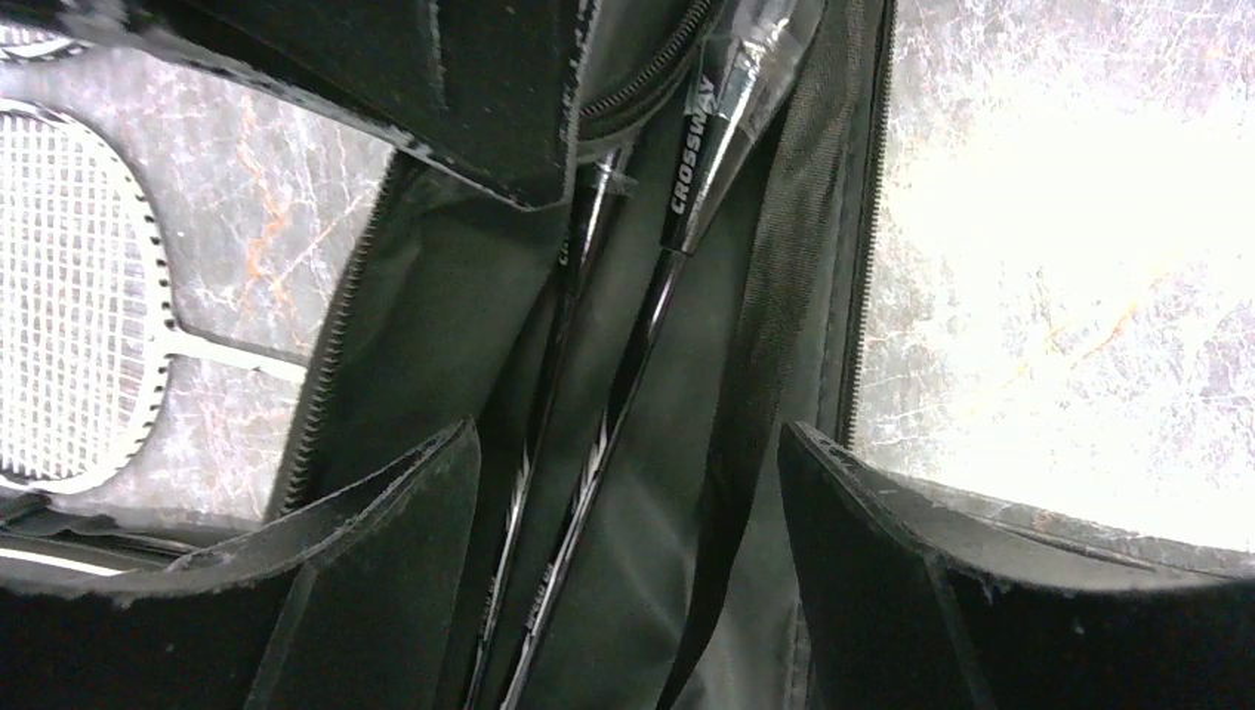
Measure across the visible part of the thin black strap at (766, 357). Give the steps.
Physical size ~ 2.0 cm
Edges: (730, 349), (792, 363)
Apparent size = sqrt((792 - 730)**2 + (363 - 349)**2) = 64 px
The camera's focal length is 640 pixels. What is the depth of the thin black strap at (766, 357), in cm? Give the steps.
Distance = focal length * physical size / apparent size = 640 * 2.0 / 64 = 20.0 cm
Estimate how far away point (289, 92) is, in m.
0.09
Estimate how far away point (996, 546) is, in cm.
7.9
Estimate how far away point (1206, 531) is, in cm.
17.7
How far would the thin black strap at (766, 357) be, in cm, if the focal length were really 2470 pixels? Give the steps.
Distance = focal length * physical size / apparent size = 2470 * 2.0 / 64 = 77.2 cm
